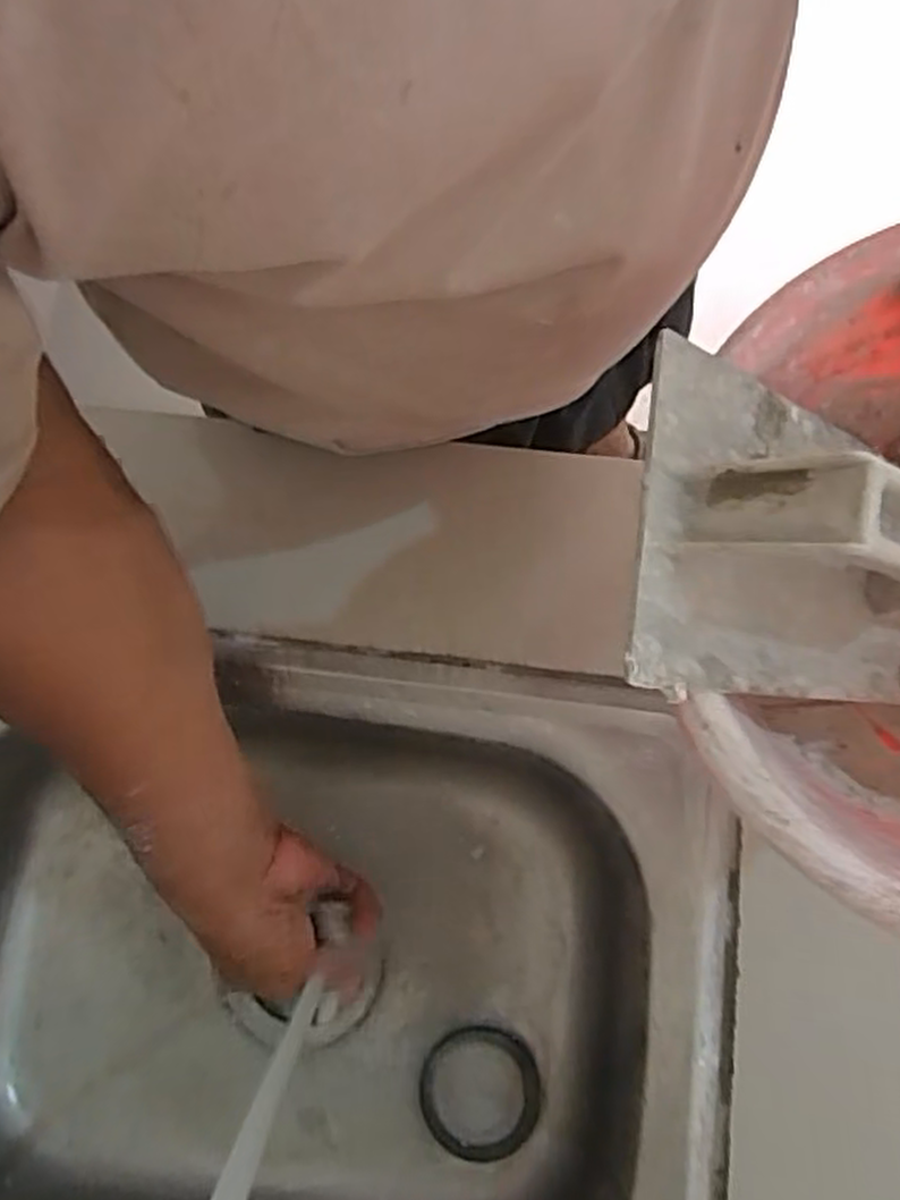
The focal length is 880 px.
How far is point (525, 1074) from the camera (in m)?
0.562
